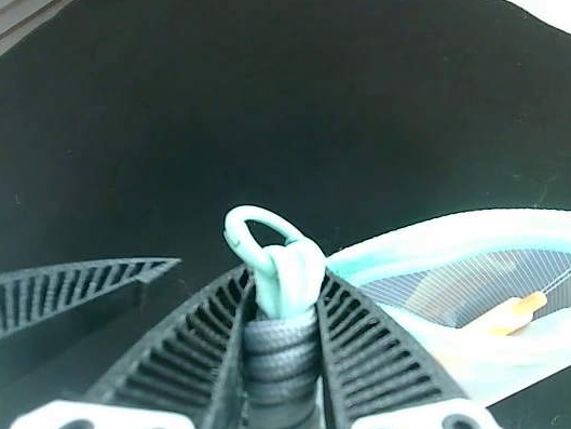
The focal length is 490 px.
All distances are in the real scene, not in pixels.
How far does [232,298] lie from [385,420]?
0.049 m

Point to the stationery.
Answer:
[511,314]

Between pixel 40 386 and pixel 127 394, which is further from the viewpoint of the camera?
pixel 40 386

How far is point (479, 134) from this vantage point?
41.0 centimetres

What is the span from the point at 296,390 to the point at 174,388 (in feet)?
0.102

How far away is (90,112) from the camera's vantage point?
1.630 feet

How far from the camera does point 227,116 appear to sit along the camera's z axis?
466 mm

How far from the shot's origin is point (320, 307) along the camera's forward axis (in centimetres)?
11.0

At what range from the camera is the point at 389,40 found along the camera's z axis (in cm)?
47.6

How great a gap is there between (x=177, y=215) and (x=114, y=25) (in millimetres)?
265

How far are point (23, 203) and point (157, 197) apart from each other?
0.125 m

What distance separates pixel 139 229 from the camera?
424 millimetres

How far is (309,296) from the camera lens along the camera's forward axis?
0.110 m

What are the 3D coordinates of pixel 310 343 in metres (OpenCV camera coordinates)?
(0.006, 0.028, 0.108)

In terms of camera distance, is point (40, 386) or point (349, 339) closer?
point (349, 339)

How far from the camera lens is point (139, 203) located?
17.19 inches

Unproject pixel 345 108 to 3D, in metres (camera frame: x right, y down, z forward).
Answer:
(0.056, -0.098, 0.446)
